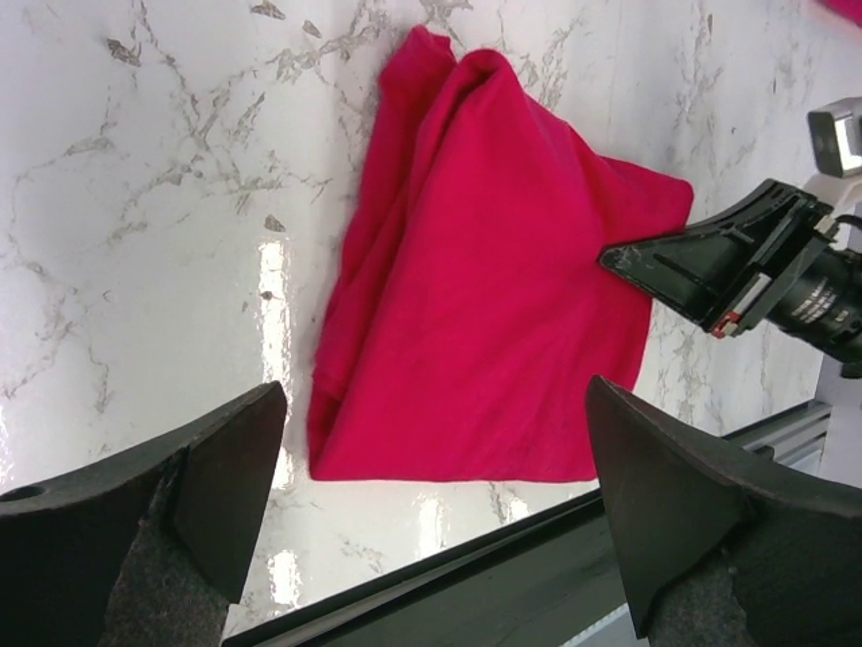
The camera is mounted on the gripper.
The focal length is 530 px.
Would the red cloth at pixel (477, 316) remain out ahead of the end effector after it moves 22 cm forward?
Nope
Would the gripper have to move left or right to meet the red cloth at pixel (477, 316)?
Right
